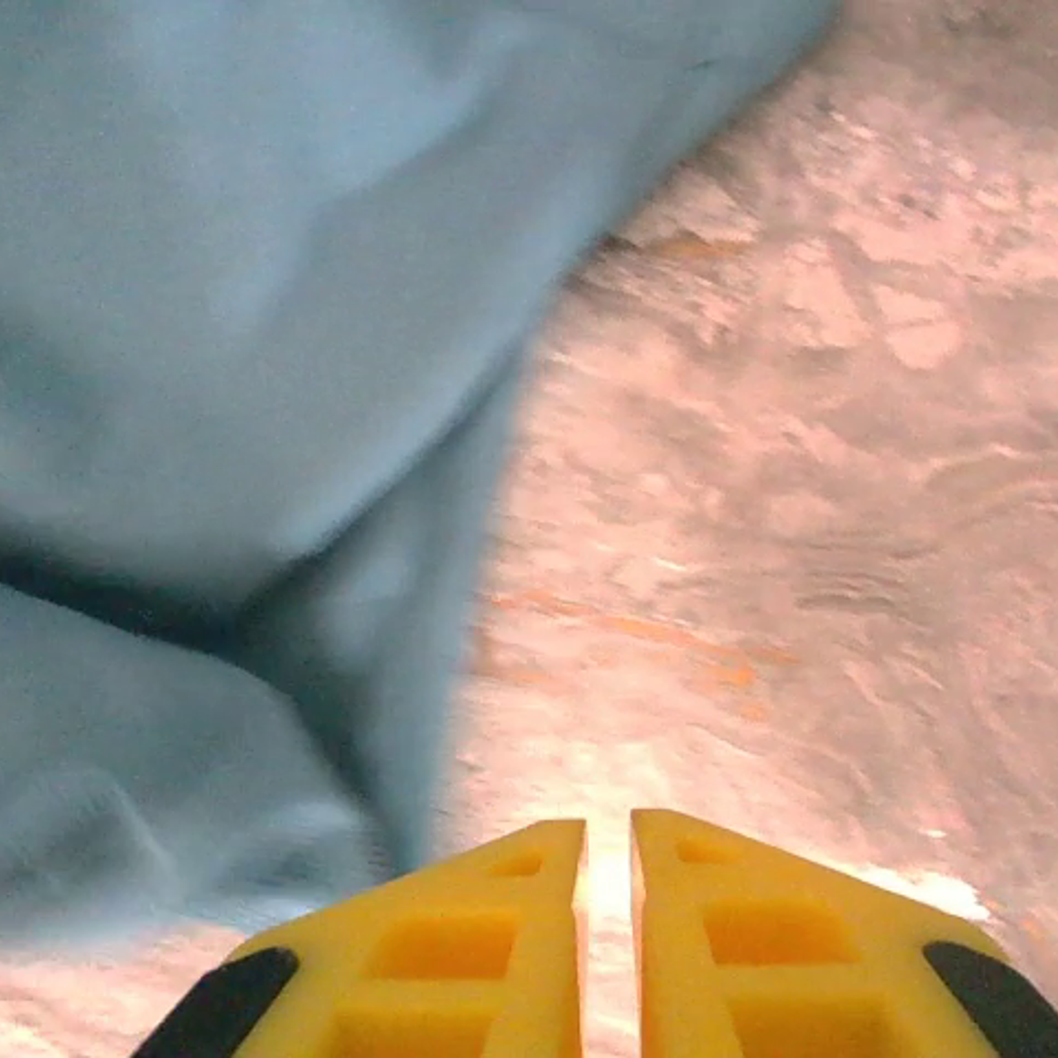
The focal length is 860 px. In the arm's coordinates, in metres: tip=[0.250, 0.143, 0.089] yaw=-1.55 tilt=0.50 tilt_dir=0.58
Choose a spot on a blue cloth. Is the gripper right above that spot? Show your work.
Blue cloth: pixel (232, 258)
Going straight down, the gripper lands at: (716, 705)
Offset right in the picture ≈ -0.098 m
Offset up in the picture ≈ 0.092 m
Picture right, in the arm's axes = (cos(yaw), sin(yaw)) = (cos(-1.55), sin(-1.55)) = (0.021, -1.000)
Picture up, in the arm's axes = (-sin(yaw), cos(yaw)) = (1.000, 0.021)
Move = offset right · picture right + offset up · picture up = -0.098 · (0.021, -1.000) + 0.092 · (1.000, 0.021) = (0.090, 0.100) m
New position = tip + move = (0.250, 0.143) + (0.090, 0.100) = (0.340, 0.243) m
Length of the move = √(0.090² + 0.100²) = 0.135 m
Lined up (within 0.02 m)? 0.135 ≥ 0.02, so no
